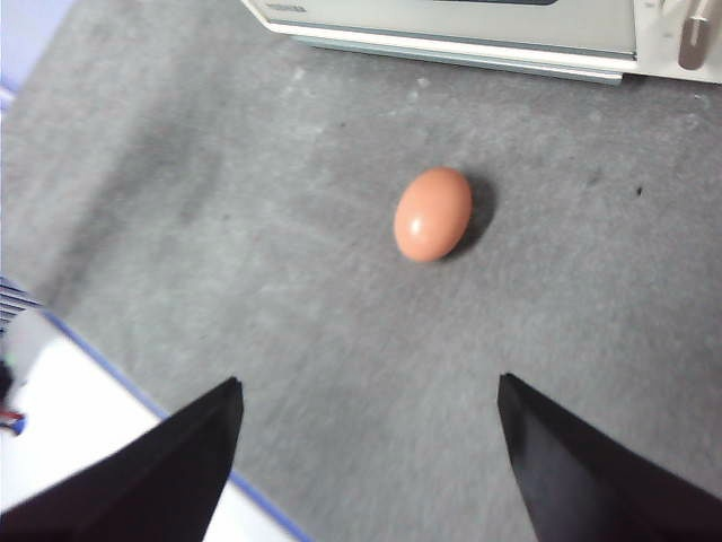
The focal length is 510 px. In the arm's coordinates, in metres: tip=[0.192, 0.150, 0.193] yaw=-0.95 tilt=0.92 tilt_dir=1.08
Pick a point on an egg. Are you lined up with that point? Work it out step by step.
Egg: pixel (432, 217)
Where the gripper would land if lowered straight down: (538, 451)
Error right in the image ≈ -0.033 m
Error up in the image ≈ 0.122 m
Image right, in the arm's axes = (cos(yaw), sin(yaw)) = (cos(-0.95), sin(-0.95)) = (0.582, -0.813)
Image up, in the arm's axes = (-sin(yaw), cos(yaw)) = (0.813, 0.582)
Move = error right · image right + error up · image up = -0.033 · (0.582, -0.813) + 0.122 · (0.813, 0.582) = (0.080, 0.098) m
Target = tip + move = (0.192, 0.150) + (0.080, 0.098) = (0.272, 0.248) m
Distance to move = √(0.080² + 0.098²) = 0.127 m
Lined up (within 0.02 m)? 0.127 ≥ 0.02, so no
